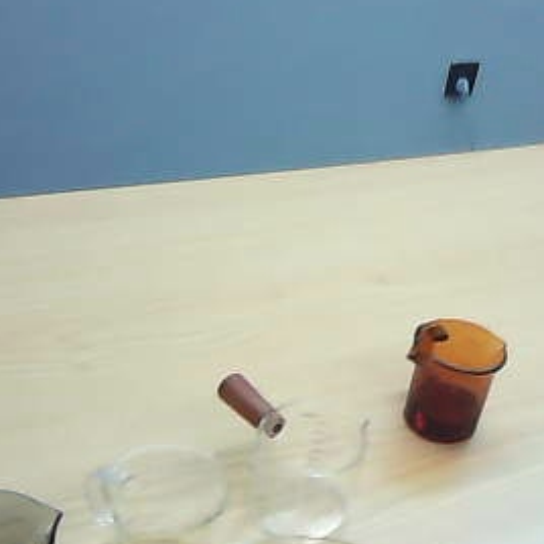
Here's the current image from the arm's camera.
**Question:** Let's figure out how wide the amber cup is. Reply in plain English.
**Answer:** 4.9 centimetres

